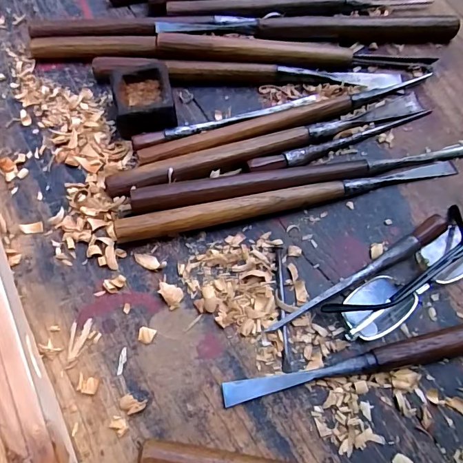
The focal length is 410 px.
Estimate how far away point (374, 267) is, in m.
0.27
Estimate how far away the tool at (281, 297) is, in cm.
26.6
